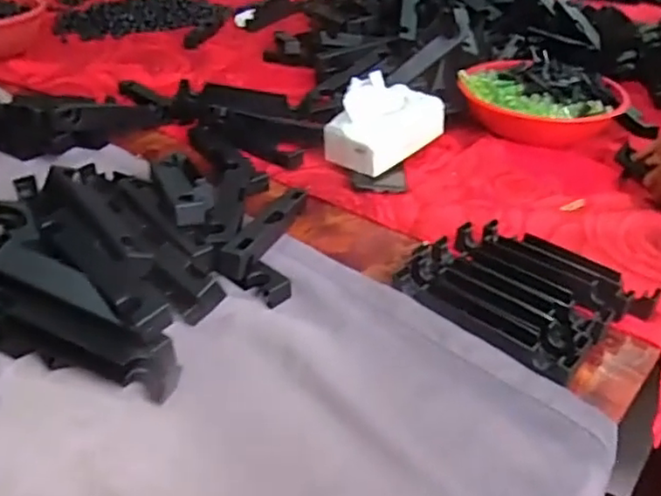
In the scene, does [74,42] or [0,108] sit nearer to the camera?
[0,108]

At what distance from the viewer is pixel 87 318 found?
22.29 inches

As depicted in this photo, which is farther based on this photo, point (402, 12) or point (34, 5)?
point (34, 5)

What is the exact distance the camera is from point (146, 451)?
20.18 inches

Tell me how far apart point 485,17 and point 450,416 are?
0.918 meters

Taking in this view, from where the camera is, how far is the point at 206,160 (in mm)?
958

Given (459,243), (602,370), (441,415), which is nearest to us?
(441,415)

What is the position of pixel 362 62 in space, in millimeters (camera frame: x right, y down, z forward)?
(61, -347, 1174)

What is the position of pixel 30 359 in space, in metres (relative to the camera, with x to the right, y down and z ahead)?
(-0.285, 0.106, 0.608)

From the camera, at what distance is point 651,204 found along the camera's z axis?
80.4 centimetres

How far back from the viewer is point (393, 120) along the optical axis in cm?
87.7

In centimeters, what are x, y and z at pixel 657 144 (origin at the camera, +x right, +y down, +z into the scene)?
(44.1, -13.9, 83.3)

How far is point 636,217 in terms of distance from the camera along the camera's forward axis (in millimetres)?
780

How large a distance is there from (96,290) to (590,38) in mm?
1072

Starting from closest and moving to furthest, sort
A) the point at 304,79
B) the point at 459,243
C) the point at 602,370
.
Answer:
the point at 602,370, the point at 459,243, the point at 304,79

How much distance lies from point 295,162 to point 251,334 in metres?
0.373

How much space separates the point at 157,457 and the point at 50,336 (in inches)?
5.86

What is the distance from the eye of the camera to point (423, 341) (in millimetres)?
594

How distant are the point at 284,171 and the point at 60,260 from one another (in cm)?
38.3

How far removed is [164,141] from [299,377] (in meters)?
0.548

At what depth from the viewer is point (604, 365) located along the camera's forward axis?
0.583 m

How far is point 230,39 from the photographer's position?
1.507 meters
